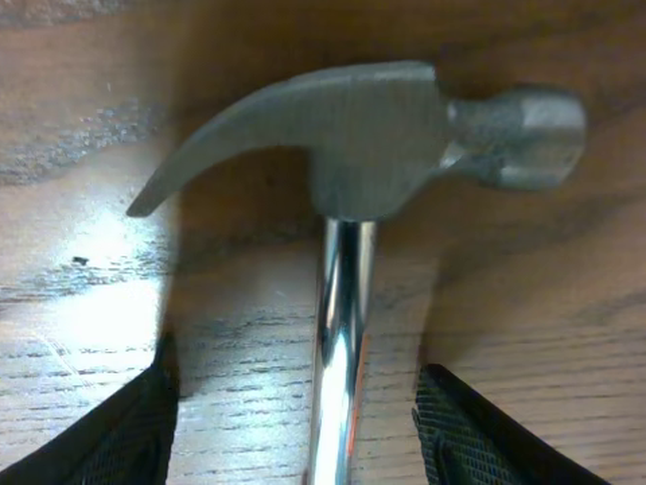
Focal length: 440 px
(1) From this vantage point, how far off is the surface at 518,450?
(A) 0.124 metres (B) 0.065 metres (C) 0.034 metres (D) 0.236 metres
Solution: (B) 0.065 metres
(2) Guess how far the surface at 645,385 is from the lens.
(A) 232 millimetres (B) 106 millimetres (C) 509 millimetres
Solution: (B) 106 millimetres
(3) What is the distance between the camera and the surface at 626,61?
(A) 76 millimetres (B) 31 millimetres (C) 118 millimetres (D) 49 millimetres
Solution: (A) 76 millimetres
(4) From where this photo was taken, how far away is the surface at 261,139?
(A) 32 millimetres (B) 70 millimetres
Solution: (B) 70 millimetres
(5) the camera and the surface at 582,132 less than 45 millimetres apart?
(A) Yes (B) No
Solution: (B) No
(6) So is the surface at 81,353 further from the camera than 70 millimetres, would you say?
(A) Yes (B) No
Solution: (A) Yes
